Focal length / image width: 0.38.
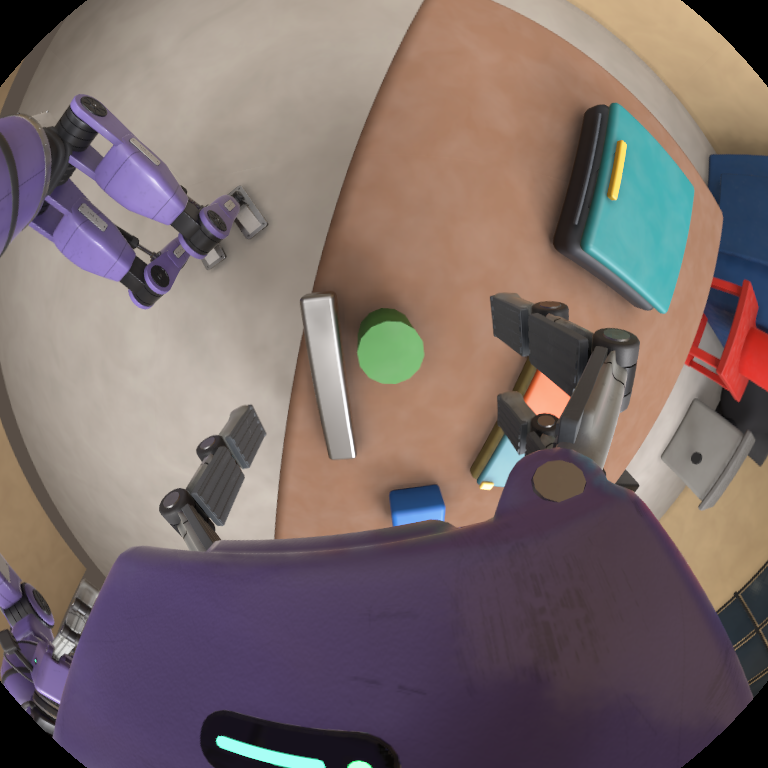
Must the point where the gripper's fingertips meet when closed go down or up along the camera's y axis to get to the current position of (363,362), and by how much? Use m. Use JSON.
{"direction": "up", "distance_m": 0.024}

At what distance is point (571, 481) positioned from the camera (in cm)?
3.1

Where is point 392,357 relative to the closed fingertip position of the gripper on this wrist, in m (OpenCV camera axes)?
(0.013, -0.028, 0.112)

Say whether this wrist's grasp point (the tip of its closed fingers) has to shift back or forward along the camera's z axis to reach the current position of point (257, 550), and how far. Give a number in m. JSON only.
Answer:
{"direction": "back", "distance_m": 0.108}

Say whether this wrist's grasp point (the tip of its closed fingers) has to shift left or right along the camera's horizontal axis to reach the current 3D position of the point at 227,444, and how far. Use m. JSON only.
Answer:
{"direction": "left", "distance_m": 0.068}

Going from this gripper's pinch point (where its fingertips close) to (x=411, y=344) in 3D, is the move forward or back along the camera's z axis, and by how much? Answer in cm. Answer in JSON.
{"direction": "forward", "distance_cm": 10.8}

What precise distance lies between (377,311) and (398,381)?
0.077 m

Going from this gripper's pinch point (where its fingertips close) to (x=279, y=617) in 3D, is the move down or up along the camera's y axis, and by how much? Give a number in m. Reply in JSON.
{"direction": "down", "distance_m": 0.020}

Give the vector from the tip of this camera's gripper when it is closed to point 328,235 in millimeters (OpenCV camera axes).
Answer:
(-51, -157, 122)

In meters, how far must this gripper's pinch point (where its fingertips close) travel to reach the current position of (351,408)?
0.205

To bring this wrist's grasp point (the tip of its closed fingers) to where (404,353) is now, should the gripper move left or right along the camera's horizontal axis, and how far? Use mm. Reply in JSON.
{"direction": "right", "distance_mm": 24}

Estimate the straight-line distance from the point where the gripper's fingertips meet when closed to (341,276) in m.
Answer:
0.179

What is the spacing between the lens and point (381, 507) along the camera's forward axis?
430 mm

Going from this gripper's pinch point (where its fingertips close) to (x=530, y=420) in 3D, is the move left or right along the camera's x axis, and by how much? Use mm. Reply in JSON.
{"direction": "right", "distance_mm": 74}

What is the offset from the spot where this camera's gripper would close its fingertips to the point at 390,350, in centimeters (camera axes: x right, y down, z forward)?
(1.1, -3.4, 10.9)

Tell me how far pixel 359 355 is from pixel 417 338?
0.174 ft

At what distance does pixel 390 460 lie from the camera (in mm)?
388

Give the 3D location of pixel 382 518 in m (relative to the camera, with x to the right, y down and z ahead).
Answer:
(-0.002, 0.219, 0.442)

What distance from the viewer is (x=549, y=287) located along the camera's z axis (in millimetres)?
298

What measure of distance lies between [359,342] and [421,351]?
56 mm
